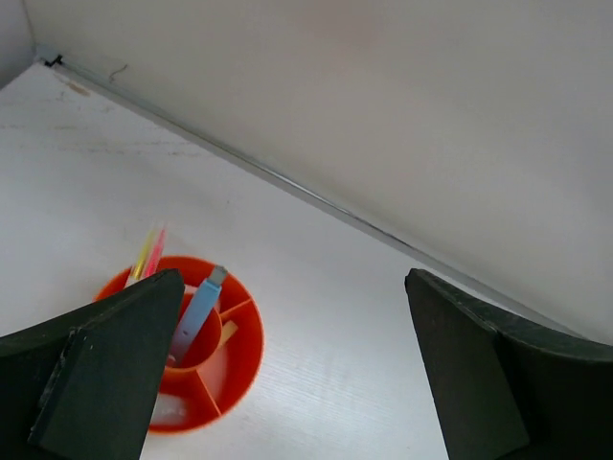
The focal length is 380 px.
**Question:** The point at (x=49, y=217) is it farther from camera than the point at (x=324, y=220)? (Y/N)
**Answer:** N

**Question:** The point at (x=141, y=438) is less than 30 centimetres from camera, true? (Y/N)
**Answer:** Y

**Question:** Measure the straight-line distance from the point at (x=324, y=220) to the point at (x=52, y=124). A rough figure will do. Say it as you would aloud.
**Answer:** thirty-seven centimetres

**Question:** Straight-line distance, the point at (x=49, y=217) to the point at (x=320, y=310)? A rough figure will do. Say it as you would aloud.
**Answer:** thirty-three centimetres

**Question:** 65 centimetres — is the point at (x=52, y=124) closer than that to the camera? (Y/N)
**Answer:** Y

**Question:** At what distance from the camera does the point at (x=320, y=310) appear? A rough figure will do. Say it as you would aloud.
**Answer:** forty-nine centimetres

**Question:** Which of the point at (x=348, y=43) or the point at (x=116, y=347) is the shorter distance from the camera?
**Answer:** the point at (x=116, y=347)

**Question:** Find the distance between the point at (x=348, y=43) and the point at (x=116, y=347). A rough figure will do. Say it as you would aloud.
**Answer:** thirty-eight centimetres

